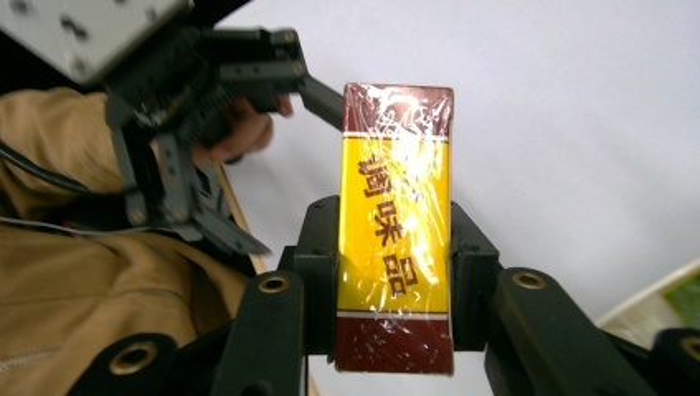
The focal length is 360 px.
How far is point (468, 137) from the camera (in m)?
0.33
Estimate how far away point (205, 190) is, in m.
0.19
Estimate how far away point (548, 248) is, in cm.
27.2
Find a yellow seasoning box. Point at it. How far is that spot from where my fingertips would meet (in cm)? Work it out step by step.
Where the fingertips would meet: pixel (377, 219), depth: about 11.2 cm
Yellow seasoning box: pixel (392, 332), depth: about 7.8 cm
Forward = object depth - fingertip depth = 7.8 - 11.2 = -3.4 cm
Right of the fingertips: about 0.0 cm
Down from the fingertips: about 2.3 cm
Straight-line distance = sqrt(forward^2 + right^2 + down^2) = sqrt((-3.4)^2 + 0.0^2 + 2.3^2) = 4.1 cm
